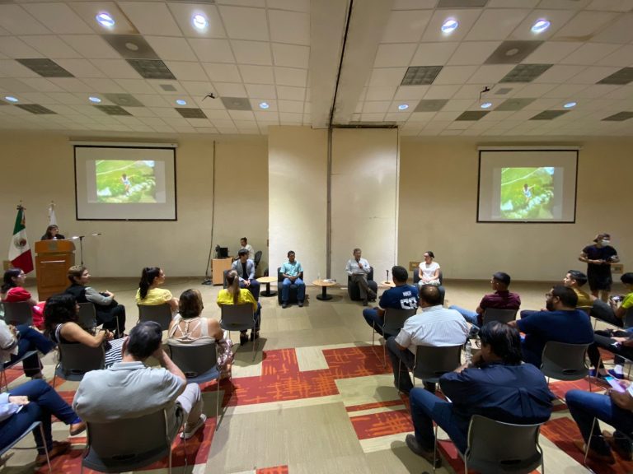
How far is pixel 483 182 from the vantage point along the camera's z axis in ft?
26.3

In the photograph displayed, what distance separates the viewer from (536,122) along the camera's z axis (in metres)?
6.50

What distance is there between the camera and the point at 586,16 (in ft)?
10.3

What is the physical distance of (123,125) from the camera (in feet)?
22.7

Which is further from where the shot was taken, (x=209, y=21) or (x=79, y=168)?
(x=79, y=168)

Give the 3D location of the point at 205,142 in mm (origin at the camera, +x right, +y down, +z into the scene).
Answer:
(-3212, -2735, 8125)

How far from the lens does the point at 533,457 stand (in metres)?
1.56

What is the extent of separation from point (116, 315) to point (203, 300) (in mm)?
2367

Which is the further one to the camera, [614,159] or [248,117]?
[614,159]

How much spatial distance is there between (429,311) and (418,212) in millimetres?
6412

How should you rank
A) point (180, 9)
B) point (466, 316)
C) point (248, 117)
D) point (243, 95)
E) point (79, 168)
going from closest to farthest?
point (180, 9)
point (466, 316)
point (243, 95)
point (248, 117)
point (79, 168)

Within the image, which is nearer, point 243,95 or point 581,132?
point 243,95

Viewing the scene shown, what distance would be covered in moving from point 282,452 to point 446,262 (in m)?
7.49

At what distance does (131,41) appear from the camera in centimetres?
367

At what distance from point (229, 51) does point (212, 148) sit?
467 centimetres

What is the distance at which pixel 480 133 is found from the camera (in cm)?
747

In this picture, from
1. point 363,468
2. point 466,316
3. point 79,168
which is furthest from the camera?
point 79,168

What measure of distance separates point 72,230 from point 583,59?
1158cm

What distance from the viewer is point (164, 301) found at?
3396 millimetres

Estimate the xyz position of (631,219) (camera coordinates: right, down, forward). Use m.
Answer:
(8.92, -0.50, 7.94)

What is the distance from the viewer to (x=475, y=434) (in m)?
1.53

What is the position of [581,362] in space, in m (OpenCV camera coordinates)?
(2.33, 1.10, 2.46)

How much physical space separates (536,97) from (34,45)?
26.3 feet
